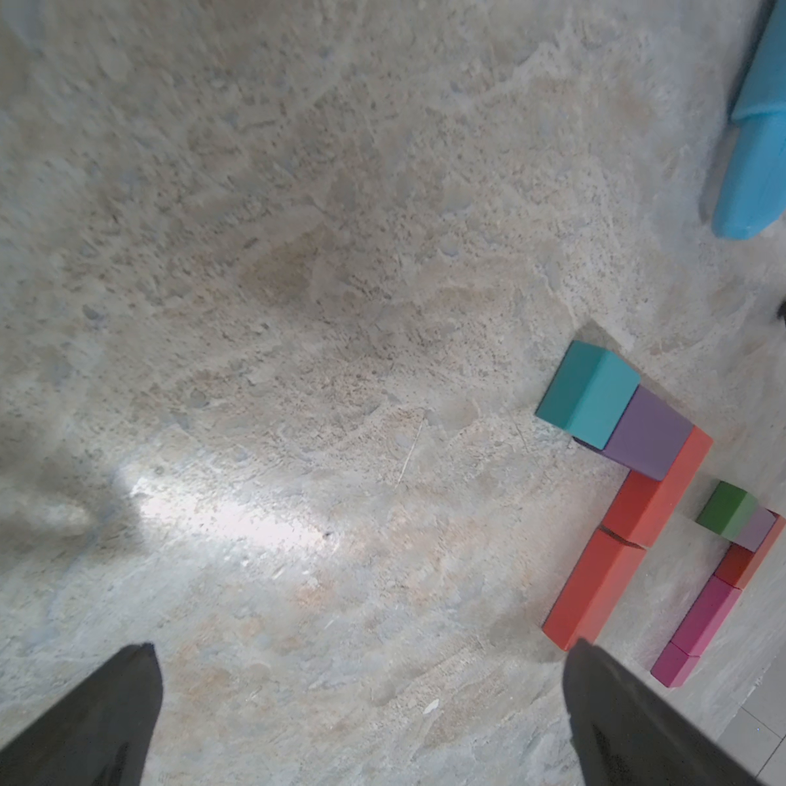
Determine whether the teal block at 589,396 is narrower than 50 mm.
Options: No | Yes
Yes
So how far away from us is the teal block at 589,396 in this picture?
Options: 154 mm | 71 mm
154 mm
